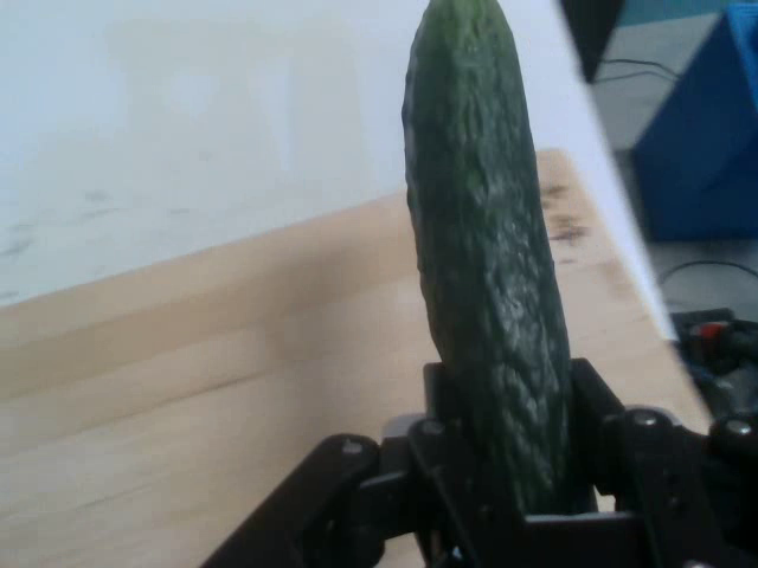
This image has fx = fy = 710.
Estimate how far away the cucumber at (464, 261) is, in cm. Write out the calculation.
True size: about 2.9 cm
Edge pixels: (419, 270), (549, 247)
Size in the image = sqrt((549 - 419)^2 + (270 - 247)^2) = 132 px
Depth = focal length * true size / size in the image = 710 * 2.9 / 132 = 15.6 cm
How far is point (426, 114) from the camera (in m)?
0.16
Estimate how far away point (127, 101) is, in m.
0.40
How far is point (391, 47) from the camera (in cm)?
41.9
